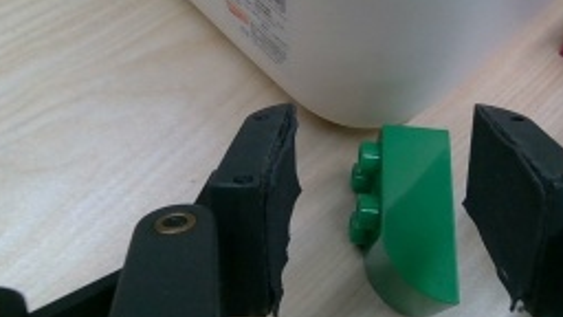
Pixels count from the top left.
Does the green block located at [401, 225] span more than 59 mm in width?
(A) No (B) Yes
(A) No
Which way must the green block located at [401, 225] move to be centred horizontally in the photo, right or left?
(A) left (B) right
(A) left
